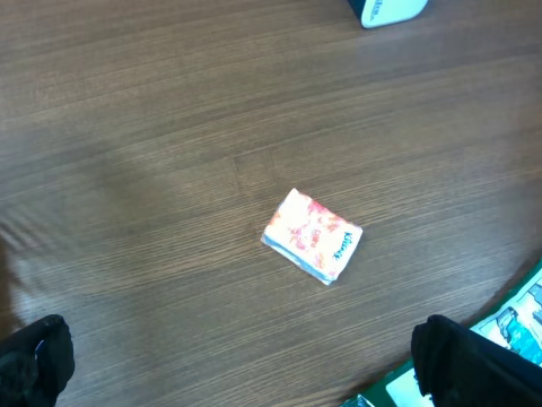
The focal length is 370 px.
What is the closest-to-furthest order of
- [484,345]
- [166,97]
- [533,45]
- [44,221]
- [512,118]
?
[484,345] < [44,221] < [166,97] < [512,118] < [533,45]

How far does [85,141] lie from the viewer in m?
0.351

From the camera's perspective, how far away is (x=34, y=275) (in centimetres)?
30.1

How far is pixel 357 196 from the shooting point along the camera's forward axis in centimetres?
36.6

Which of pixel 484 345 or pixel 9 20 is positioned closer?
pixel 484 345

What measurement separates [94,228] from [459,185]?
14.14 inches

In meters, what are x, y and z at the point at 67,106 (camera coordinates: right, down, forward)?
(-0.209, -0.099, 0.362)

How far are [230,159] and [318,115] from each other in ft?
0.354

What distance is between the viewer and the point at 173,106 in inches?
14.82

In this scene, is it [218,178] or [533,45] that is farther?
[533,45]

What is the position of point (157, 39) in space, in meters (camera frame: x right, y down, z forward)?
(-0.128, -0.186, 0.405)

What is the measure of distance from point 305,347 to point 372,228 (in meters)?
0.127

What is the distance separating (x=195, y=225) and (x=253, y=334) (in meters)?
0.108

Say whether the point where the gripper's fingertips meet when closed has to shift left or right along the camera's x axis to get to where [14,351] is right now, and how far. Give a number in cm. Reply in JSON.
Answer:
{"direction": "left", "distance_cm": 4.5}

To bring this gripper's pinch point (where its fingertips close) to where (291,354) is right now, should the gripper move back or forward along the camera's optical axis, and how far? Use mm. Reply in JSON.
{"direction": "forward", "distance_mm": 212}

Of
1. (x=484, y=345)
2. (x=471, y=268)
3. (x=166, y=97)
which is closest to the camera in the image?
(x=484, y=345)

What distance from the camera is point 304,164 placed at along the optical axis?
0.371 m

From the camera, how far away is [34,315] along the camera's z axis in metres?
0.290

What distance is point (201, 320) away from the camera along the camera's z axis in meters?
0.306

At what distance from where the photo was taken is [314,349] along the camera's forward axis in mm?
310

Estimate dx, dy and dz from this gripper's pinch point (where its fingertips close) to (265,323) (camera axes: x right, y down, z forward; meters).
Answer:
(0.002, 0.068, 0.217)

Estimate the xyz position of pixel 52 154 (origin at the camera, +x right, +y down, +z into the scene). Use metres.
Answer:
(-0.212, -0.048, 0.342)

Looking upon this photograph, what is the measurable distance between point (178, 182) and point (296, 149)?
0.401 ft

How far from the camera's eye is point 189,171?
35.3cm

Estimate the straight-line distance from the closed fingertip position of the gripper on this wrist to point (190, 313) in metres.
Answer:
0.229

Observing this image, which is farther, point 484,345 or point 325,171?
point 325,171
